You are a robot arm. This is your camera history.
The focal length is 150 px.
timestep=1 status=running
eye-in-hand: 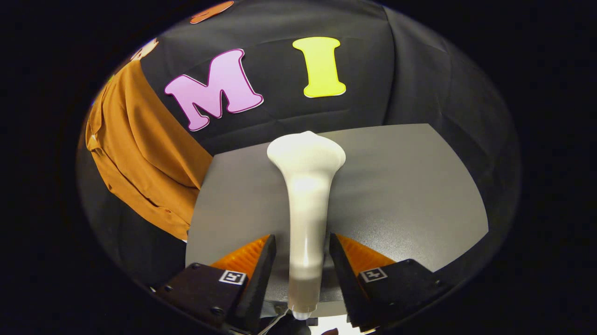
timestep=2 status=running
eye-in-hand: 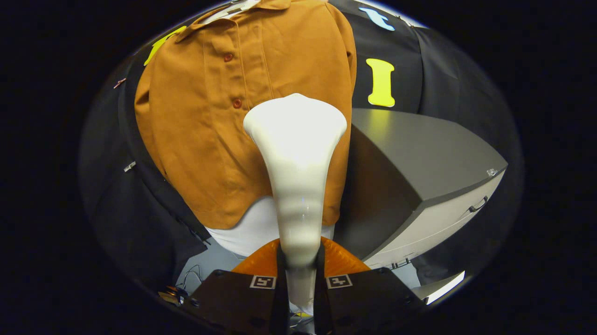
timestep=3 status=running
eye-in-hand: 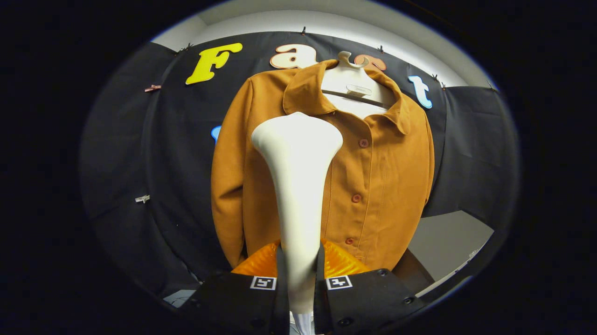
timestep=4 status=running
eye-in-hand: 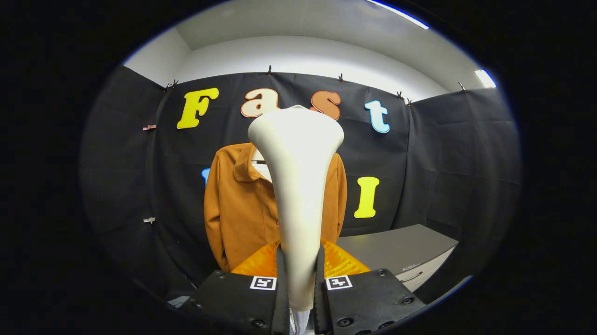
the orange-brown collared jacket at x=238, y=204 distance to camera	401 mm.
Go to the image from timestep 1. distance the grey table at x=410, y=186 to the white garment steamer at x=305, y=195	145 mm.
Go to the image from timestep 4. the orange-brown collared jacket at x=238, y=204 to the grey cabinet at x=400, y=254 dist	578 mm.
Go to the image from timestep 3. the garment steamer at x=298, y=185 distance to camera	107 mm.
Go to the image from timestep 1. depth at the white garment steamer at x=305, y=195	163 mm.
